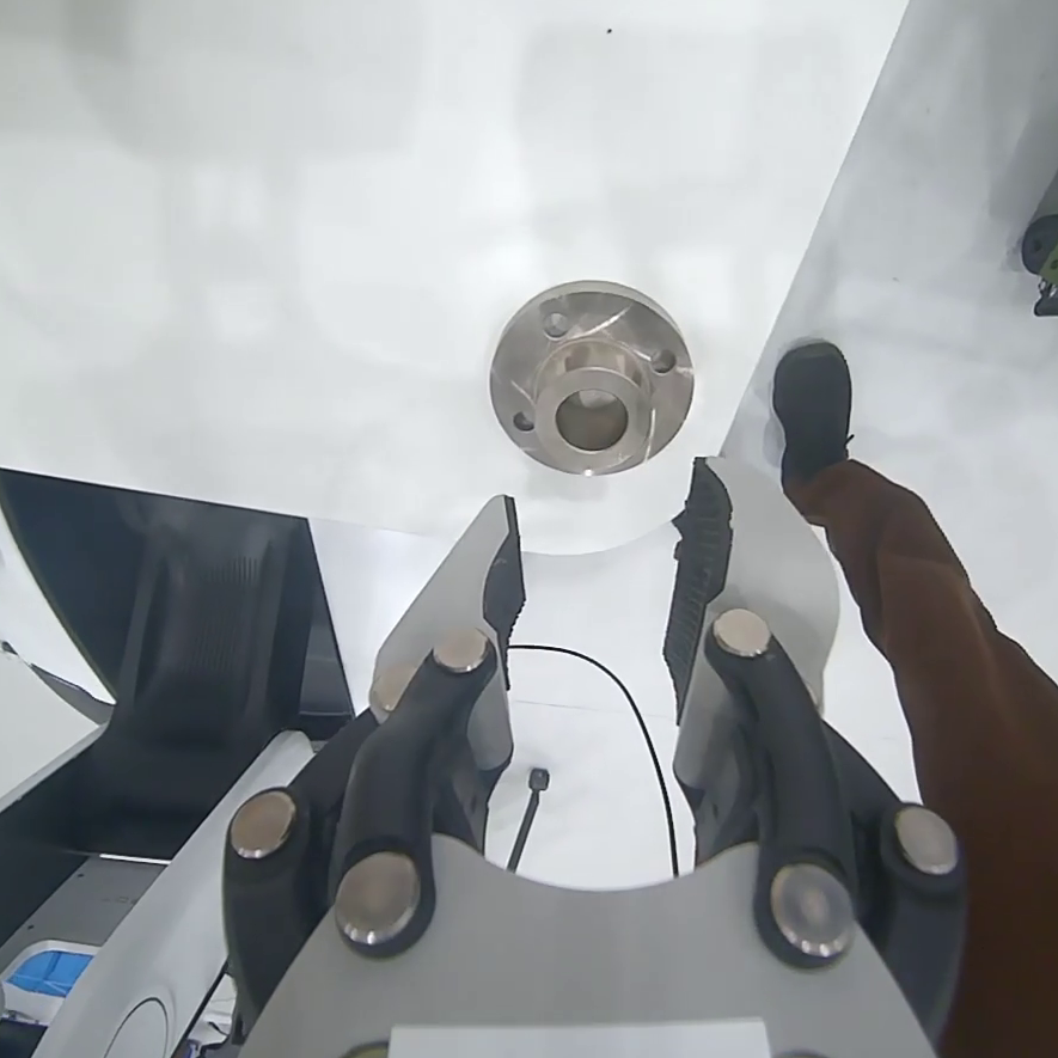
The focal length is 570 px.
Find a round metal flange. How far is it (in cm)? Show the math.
Pixel: (588, 378)
Edge pixels: (489, 378), (693, 378)
Span in pixels = 693 - 489 = 204 px
True span ≈ 5.6 cm
Distance = focal length * true span / span in pixels = 570 * 5.6 / 204 = 15.6 cm
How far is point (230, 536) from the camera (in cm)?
63.4
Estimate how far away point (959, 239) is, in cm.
73.6
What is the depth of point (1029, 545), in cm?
106.0
